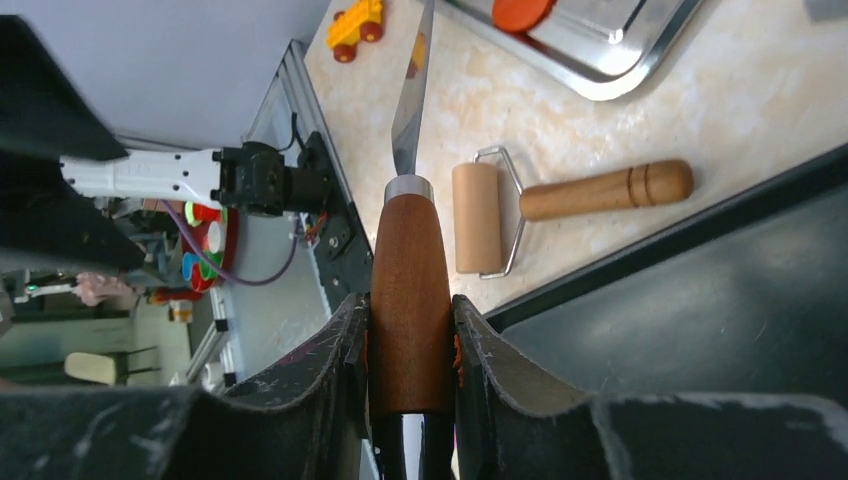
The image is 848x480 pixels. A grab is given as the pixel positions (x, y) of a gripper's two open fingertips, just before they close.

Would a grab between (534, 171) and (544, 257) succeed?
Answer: No

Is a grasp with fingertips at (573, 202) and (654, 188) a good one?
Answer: No

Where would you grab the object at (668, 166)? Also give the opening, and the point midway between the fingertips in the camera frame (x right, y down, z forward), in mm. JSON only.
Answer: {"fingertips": [[604, 165], [608, 228]], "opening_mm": 46, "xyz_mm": [132, -33, 311]}

